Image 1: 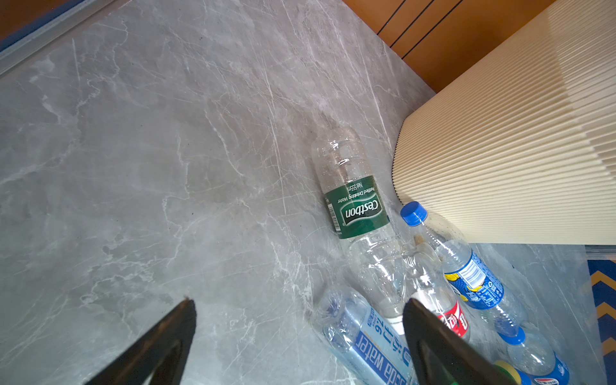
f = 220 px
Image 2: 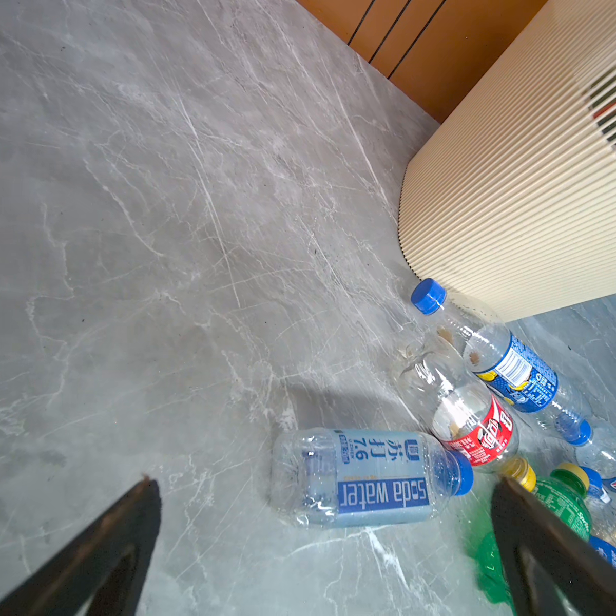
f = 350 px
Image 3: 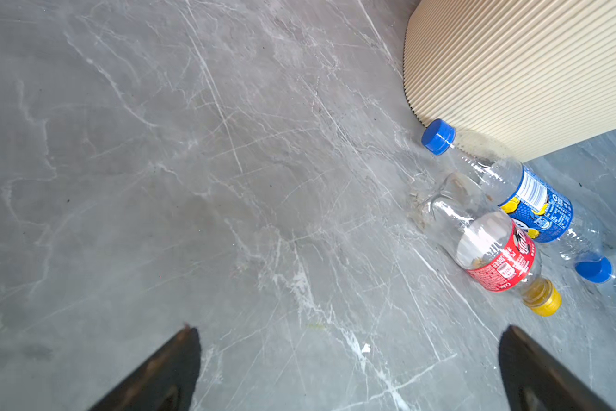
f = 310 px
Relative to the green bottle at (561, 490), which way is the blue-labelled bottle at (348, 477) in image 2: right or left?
left
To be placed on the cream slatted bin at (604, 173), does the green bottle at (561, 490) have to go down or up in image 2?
up
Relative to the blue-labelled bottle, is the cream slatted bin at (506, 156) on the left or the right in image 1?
right
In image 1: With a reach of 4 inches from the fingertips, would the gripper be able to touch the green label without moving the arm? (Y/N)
N.
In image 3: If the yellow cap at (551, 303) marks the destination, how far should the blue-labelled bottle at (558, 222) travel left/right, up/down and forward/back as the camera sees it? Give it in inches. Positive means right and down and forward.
(-1.0, 2.5, -1.2)
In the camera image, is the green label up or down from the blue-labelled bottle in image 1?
up
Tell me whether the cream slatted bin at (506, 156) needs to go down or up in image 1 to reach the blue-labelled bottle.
down
